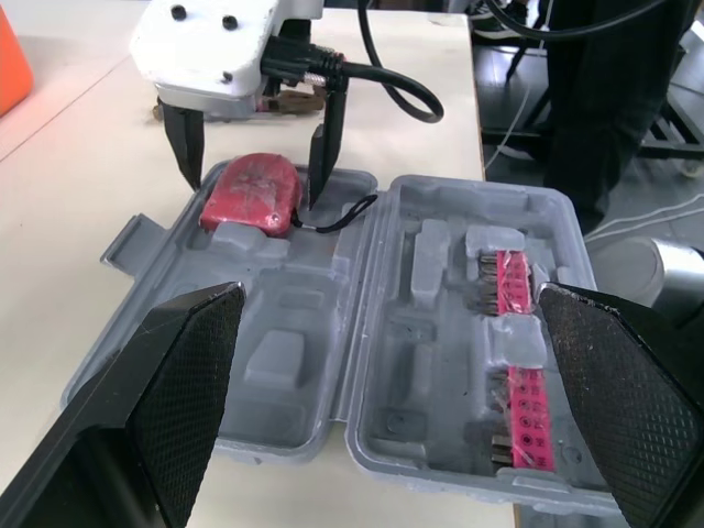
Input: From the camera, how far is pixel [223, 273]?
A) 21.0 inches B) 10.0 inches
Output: B) 10.0 inches
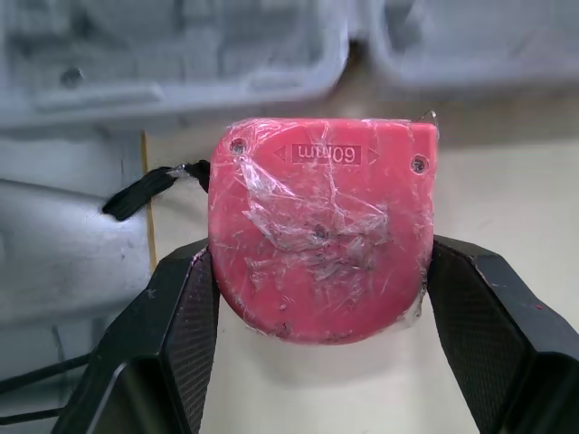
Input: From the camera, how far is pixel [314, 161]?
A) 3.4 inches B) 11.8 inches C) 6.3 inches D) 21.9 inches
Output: A) 3.4 inches
